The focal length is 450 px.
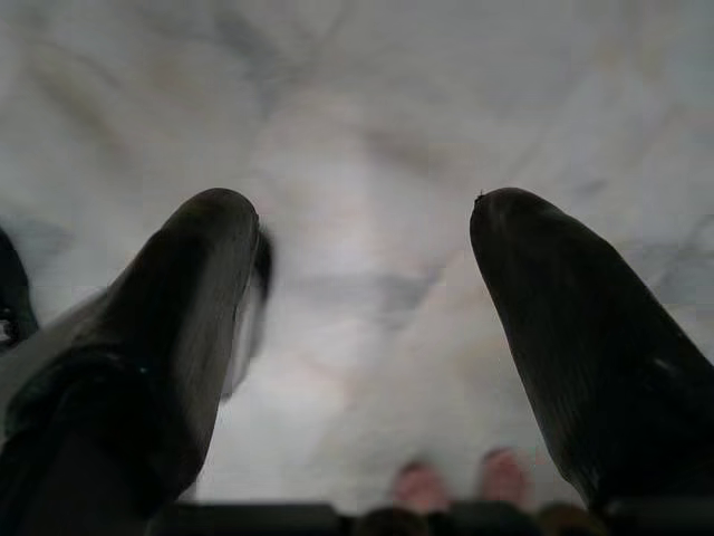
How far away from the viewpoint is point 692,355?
2.38 inches

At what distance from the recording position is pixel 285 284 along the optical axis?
629 mm

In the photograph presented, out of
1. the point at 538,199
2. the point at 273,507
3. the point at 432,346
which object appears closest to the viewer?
the point at 273,507

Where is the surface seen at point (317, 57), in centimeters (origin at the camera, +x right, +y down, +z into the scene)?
(-5.3, -26.1, 58.4)

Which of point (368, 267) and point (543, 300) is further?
point (368, 267)

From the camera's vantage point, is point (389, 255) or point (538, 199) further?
point (389, 255)

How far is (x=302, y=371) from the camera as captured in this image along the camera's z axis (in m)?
0.653

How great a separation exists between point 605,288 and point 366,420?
0.651m

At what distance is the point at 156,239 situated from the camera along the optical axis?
7.1cm

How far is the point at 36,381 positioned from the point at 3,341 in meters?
0.690

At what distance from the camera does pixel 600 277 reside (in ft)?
0.214

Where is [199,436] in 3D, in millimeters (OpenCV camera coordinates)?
(-26, 29, 73)

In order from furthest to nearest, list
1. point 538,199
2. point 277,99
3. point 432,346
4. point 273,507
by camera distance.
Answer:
point 432,346
point 277,99
point 538,199
point 273,507

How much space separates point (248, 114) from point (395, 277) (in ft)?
0.966

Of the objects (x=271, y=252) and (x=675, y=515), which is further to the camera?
(x=271, y=252)

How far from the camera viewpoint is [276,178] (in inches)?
23.77

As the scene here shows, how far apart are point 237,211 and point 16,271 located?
2.190 ft

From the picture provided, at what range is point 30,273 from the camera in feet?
2.007

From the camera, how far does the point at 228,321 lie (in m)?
0.081

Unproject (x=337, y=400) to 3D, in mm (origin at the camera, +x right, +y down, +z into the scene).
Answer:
(-31, 207, 664)

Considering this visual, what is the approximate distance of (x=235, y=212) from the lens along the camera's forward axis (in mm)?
90

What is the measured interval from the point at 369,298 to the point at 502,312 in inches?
21.81

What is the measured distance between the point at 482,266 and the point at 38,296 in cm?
70.0
